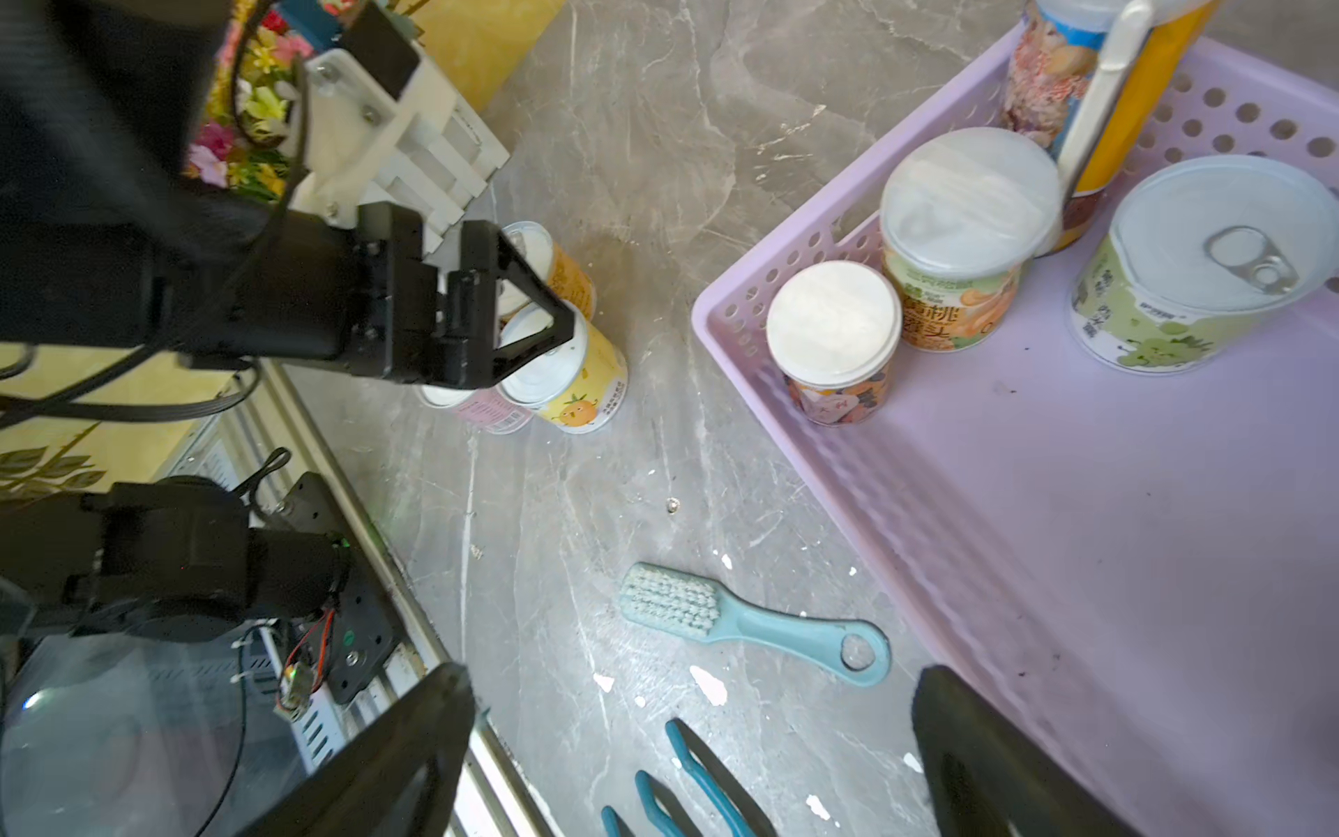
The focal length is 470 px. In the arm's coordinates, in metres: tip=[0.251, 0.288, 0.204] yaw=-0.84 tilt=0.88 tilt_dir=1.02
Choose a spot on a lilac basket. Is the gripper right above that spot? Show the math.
Lilac basket: at (1088, 508)
Where the gripper would land: (795, 641)
Error right in the picture ≈ 0.153 m
Error up in the picture ≈ 0.061 m
Picture right, in the arm's axes = (cos(yaw), sin(yaw)) = (cos(-0.84), sin(-0.84)) = (0.667, -0.745)
Picture up, in the arm's axes = (-sin(yaw), cos(yaw)) = (0.745, 0.667)
Move = error right · picture right + error up · picture up = 0.153 · (0.667, -0.745) + 0.061 · (0.745, 0.667) = (0.147, -0.073) m
New position = tip + move = (0.251, 0.288) + (0.147, -0.073) = (0.398, 0.215) m
Distance to move = √(0.147² + (-0.073)²) = 0.164 m
Lined up (within 0.02 m)? 0.164 ≥ 0.02, so no
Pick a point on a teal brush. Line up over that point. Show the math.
Teal brush: at (725, 615)
Where the gripper would land: (795, 641)
Error right in the picture ≈ -0.041 m
Error up in the picture ≈ 0.013 m
Picture right, in the arm's axes = (cos(yaw), sin(yaw)) = (cos(-0.84), sin(-0.84)) = (0.667, -0.745)
Picture up, in the arm's axes = (-sin(yaw), cos(yaw)) = (0.745, 0.667)
Move = error right · picture right + error up · picture up = -0.041 · (0.667, -0.745) + 0.013 · (0.745, 0.667) = (-0.018, 0.039) m
New position = tip + move = (0.251, 0.288) + (-0.018, 0.039) = (0.233, 0.327) m
Distance to move = √((-0.018)² + 0.039²) = 0.043 m
Lined up to begin with (within 0.02 m)? 0.043 ≥ 0.02, so no
